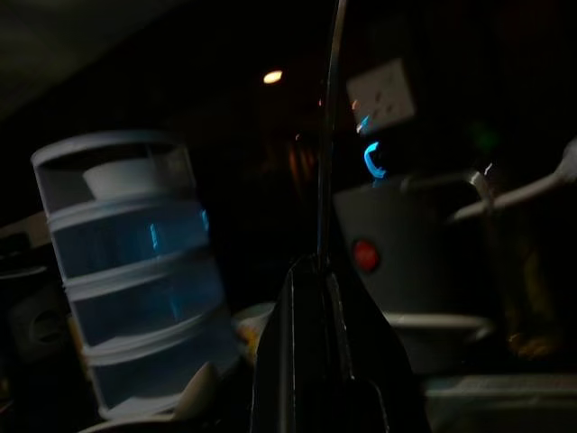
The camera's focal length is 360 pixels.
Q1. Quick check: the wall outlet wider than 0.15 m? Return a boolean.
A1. false

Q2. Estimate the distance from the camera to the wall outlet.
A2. 0.503 m

